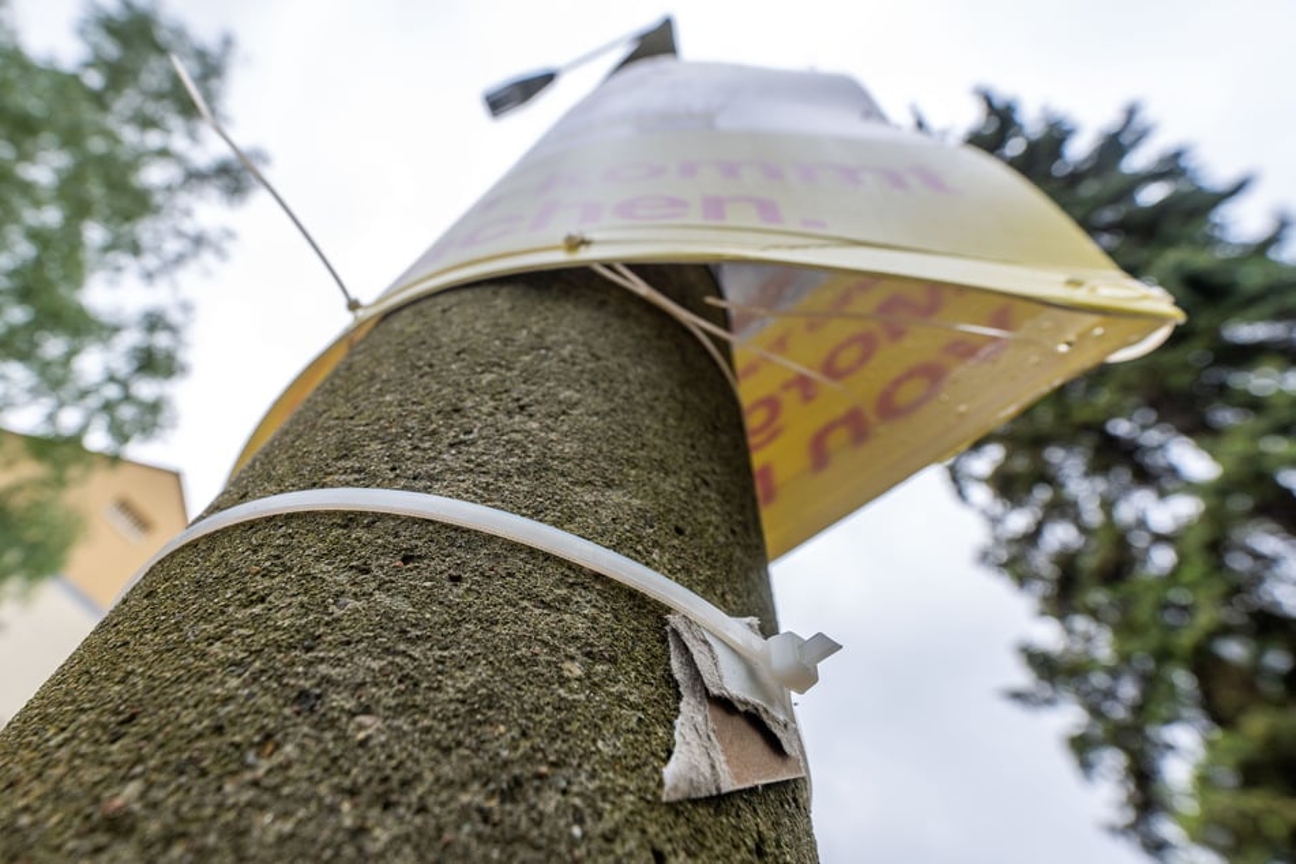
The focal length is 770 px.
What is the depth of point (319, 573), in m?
0.167
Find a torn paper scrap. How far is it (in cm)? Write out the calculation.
Position in the image: (725, 720)
Edge pixels: (680, 615), (748, 787)
Span in pixels = sqrt((748 - 680)^2 + (787 - 615)^2) = 185 px
True span ≈ 4.1 cm
Depth = focal length * true span / span in pixels = 770 * 4.1 / 185 = 17.1 cm
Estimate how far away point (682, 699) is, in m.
0.166
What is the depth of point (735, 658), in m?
0.179
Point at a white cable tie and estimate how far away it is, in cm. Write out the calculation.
Position in the image: (543, 537)
Edge pixels: (199, 521), (837, 646)
Span in pixels = sqrt((837 - 199)^2 + (646 - 521)^2) = 650 px
True span ≈ 15.0 cm
Depth = focal length * true span / span in pixels = 770 * 15.0 / 650 = 17.8 cm
